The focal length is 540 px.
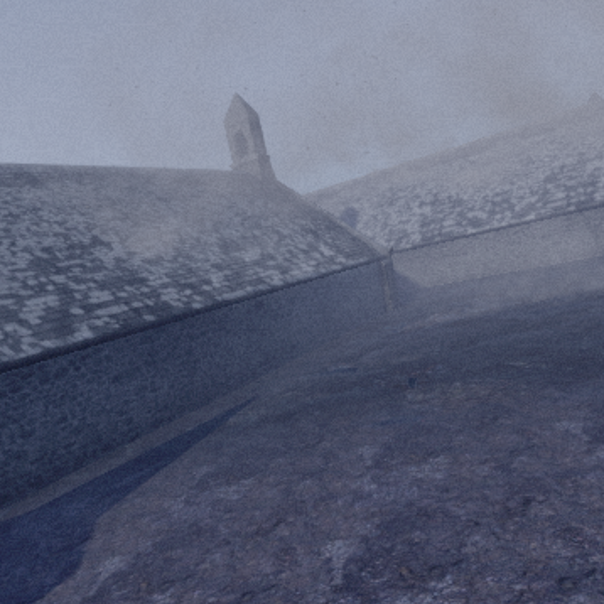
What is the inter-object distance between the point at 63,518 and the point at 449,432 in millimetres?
7248

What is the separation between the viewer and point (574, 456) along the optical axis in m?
7.61

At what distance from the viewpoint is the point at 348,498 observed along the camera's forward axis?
771 centimetres

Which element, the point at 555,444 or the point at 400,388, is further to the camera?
the point at 400,388

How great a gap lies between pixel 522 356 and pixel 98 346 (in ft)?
35.2

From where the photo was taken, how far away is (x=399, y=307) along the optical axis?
98.8 feet

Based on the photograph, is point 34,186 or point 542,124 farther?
point 542,124

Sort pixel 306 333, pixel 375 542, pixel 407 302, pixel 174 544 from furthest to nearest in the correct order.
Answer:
pixel 407 302, pixel 306 333, pixel 174 544, pixel 375 542

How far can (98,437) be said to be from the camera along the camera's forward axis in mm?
12894

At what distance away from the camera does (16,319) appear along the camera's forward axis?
12.6 meters

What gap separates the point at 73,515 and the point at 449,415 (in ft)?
24.3

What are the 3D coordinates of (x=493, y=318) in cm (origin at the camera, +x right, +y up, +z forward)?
(701, -75, 2037)

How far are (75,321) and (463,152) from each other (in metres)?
35.1

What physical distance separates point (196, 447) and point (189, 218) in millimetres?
12575

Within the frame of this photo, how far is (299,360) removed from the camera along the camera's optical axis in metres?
20.6

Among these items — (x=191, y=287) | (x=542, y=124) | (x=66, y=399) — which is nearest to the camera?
(x=66, y=399)

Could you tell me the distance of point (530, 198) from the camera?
35.7 m

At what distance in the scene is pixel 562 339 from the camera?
48.2ft

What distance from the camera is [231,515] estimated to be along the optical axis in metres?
7.94

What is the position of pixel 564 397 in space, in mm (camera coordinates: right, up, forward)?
(4901, -1854, 10173)

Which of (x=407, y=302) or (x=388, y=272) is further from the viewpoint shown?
(x=407, y=302)

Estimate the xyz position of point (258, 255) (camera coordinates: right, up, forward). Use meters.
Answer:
(-1.79, 1.69, 22.37)

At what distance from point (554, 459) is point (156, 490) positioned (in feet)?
22.6
